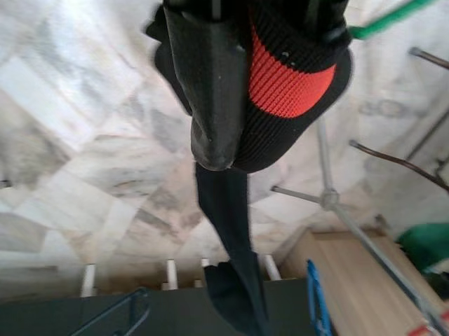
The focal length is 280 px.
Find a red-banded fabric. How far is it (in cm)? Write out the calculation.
Location: (283, 91)
Endpoints: (251, 65), (319, 98)
Span in the image = √((319 − 251)² + (98 − 65)²) = 76 px
Real span ≈ 1.8 cm
Distance from the camera = focal length × real span / span in the image = 280 × 1.8 / 76 = 6.6 cm
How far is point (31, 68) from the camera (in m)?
0.759
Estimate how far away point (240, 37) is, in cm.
6.6
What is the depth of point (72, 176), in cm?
100.5
